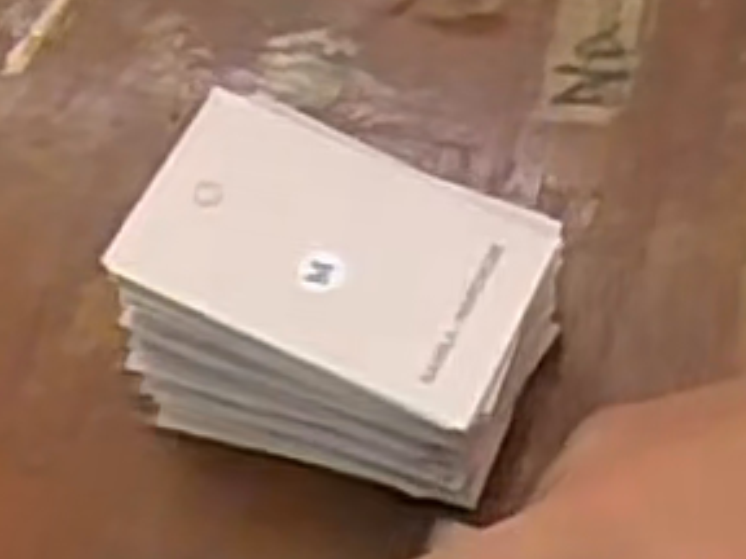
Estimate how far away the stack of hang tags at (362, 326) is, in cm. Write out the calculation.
Opposite edges: (120, 224), (523, 393)
True span ~ 9.6 cm
Span in pixels = sqrt((523 - 120)**2 + (393 - 224)**2) = 437 px
Focal length ~ 1660 px
Depth = focal length * true span / span in pixels = 1660 * 9.6 / 437 = 36.5 cm
